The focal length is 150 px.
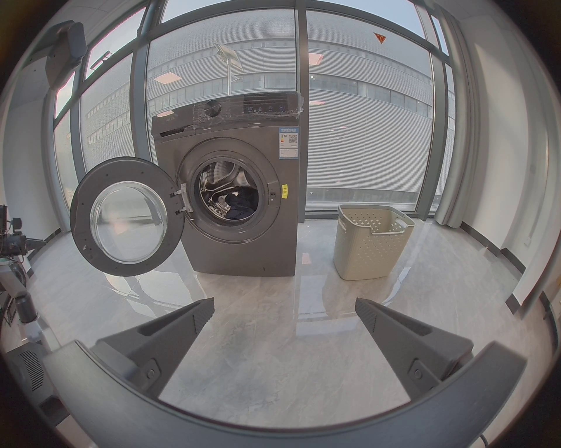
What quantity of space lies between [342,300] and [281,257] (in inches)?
14.53

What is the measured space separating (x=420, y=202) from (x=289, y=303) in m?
1.870

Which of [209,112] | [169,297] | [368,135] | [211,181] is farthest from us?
[368,135]

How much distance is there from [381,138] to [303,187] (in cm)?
86.9

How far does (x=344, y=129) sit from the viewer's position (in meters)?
1.069

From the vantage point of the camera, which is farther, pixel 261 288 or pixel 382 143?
pixel 382 143

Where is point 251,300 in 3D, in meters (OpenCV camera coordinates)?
(-0.145, 0.375, 0.678)

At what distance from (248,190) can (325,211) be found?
894 mm

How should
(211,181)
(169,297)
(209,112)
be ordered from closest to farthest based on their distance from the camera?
1. (209,112)
2. (169,297)
3. (211,181)

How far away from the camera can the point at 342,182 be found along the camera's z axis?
1.321 metres

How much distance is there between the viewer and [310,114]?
1006 millimetres

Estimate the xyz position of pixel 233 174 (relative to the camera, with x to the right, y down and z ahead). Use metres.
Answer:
(-0.270, -0.275, 0.809)

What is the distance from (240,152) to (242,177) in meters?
0.308

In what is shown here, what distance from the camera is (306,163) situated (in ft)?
3.687

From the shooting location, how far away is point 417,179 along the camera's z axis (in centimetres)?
129.9

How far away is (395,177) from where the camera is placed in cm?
129.6

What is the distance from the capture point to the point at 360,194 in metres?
1.410

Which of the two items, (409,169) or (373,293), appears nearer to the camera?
(373,293)

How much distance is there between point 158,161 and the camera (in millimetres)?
500

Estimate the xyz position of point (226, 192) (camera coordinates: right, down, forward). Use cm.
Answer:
(-32.2, -17.7, 84.8)

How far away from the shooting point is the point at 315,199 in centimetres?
141.3

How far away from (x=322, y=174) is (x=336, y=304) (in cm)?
103.5
